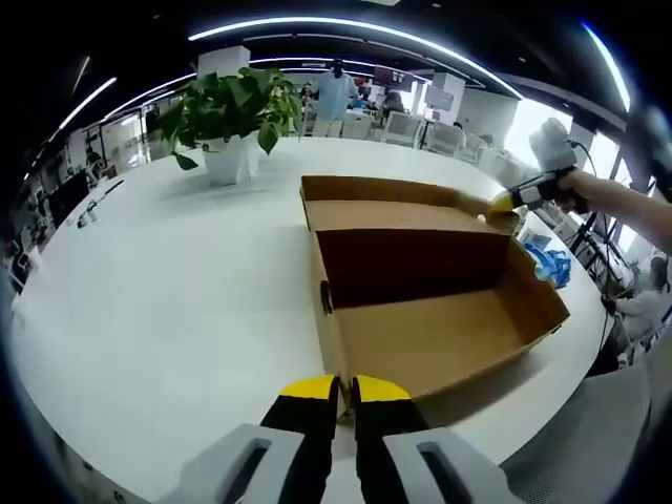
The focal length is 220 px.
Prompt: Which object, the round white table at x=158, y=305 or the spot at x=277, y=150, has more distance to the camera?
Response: the spot at x=277, y=150

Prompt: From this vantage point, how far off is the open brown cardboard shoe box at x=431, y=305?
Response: about 25.6 centimetres

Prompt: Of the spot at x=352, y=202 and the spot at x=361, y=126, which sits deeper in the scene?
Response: the spot at x=361, y=126

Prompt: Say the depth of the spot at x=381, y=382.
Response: about 9.5 centimetres

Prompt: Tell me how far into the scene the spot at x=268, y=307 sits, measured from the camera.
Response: about 23.9 centimetres

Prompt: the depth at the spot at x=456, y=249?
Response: about 24.2 centimetres

